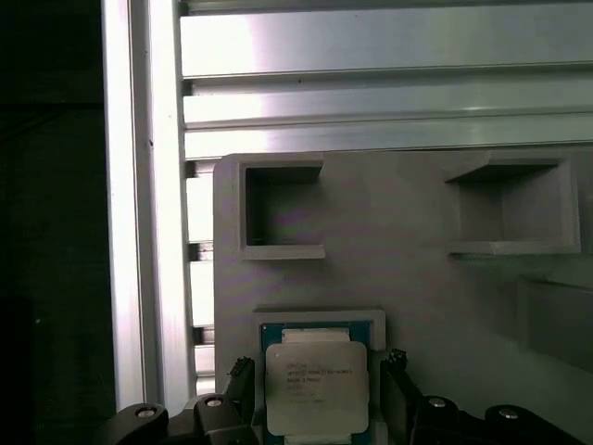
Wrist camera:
how far away is the point at (235, 183) from the cpu @ (315, 384)
A rough figure will do. Answer: 3 in
Distance of the cpu @ (315, 384) from the lens? A rough figure will do. Answer: 6 in
Distance of the grey holder block @ (408, 268) from the lens? A rough figure will do. Answer: 7 in
how far past the point at (235, 183) is the point at (201, 35), depth-wise
A rough figure will do. Answer: 2 in
What is the true 3D distance from the point at (482, 261) to the point at (34, 240)? A rough figure will do. Answer: 45 in
Judging by depth only, is the point at (482, 261) nearer to the viewer than the point at (103, 158)? Answer: yes
